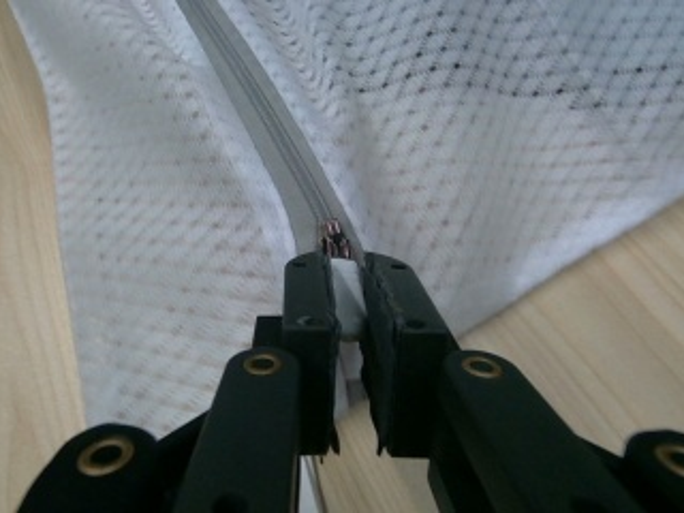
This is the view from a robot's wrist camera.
What is the depth value of point (33, 449)? Roughly is fine.
127 millimeters
From where this photo was taken, how far away is point (317, 97)? Roughly is fine.
170 millimeters
What's the distance to point (434, 26) from the camera position? Roughly is fine.
172 millimeters
So how far away from us is point (490, 398) in this picture? Roughly is fine.
63 millimeters
Give me the range from the camera to point (56, 405). Roughly is fine.
134 millimeters
Checking: how far is point (41, 411) from my camera right now? Roughly is fine.
133 millimeters
What's the camera's distance to point (148, 343)? Roughly is fine.
128 millimeters
In three-dimensional space, how far apart are point (33, 449) and point (434, 26)? Roughly is fine.
192 millimeters
